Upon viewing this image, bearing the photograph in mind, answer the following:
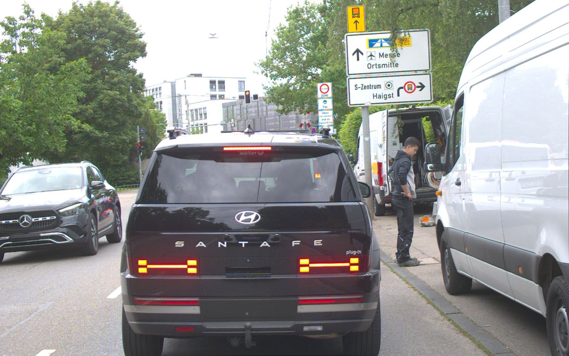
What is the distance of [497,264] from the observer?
8.39 metres

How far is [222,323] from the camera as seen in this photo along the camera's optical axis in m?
6.67

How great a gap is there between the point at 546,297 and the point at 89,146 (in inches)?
2189

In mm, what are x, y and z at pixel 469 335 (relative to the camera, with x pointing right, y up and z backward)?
(1613, -1377, -8764)

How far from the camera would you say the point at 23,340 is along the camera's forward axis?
862cm

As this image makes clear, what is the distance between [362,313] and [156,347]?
5.39ft

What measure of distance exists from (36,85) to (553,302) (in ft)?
104

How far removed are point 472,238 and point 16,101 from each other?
1028 inches

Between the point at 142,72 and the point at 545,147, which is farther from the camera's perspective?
the point at 142,72

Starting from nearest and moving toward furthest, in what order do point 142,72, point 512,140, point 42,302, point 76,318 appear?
point 512,140
point 76,318
point 42,302
point 142,72

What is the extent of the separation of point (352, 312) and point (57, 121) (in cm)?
3154

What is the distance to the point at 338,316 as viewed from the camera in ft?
21.9

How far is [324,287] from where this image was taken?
6.65m

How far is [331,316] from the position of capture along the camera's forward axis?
21.9 feet

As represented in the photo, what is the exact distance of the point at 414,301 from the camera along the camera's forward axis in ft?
35.9

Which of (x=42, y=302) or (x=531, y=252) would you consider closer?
(x=531, y=252)

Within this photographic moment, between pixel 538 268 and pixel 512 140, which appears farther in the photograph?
pixel 512 140

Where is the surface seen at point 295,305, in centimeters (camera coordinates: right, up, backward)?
(8, -85, -665)

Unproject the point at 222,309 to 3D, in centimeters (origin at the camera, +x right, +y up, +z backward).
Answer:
(-40, -88, -668)

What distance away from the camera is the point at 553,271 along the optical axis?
22.6 ft

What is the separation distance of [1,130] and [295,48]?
110 ft

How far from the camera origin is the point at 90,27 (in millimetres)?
59640

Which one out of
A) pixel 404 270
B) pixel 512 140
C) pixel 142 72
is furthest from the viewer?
pixel 142 72
